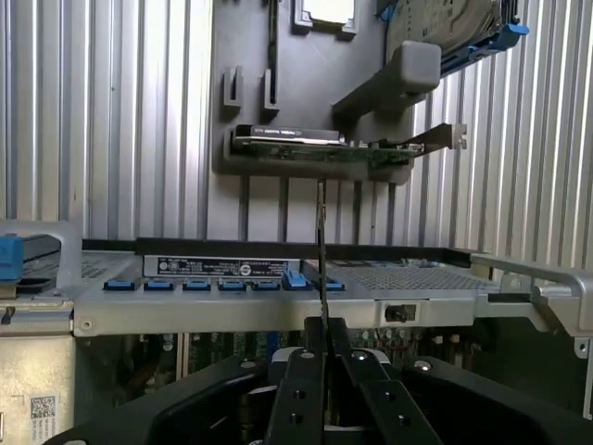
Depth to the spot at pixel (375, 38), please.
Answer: I'd say 37.3 centimeters.
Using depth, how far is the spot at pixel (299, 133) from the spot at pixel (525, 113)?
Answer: Estimated: 33.0 centimeters.
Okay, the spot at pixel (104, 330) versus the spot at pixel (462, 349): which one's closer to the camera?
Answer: The spot at pixel (104, 330) is closer.
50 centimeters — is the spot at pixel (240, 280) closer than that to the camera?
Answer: yes
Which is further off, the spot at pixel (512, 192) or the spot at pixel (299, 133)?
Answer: The spot at pixel (512, 192) is the farther one.
